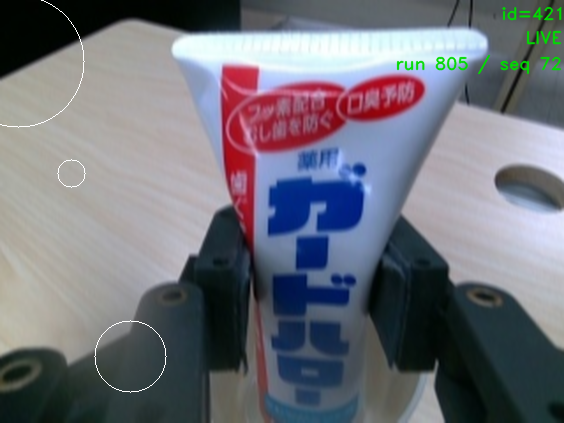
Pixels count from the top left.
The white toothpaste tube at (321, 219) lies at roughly seventy-eight millimetres from the camera.
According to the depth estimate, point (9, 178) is three hundred twenty millimetres from the camera.
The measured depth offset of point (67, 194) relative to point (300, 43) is two hundred thirty-two millimetres.
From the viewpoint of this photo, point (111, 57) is four hundred sixty-four millimetres away.
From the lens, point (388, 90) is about sixty-seven millimetres away.
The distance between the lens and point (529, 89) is one thousand three hundred forty-one millimetres.
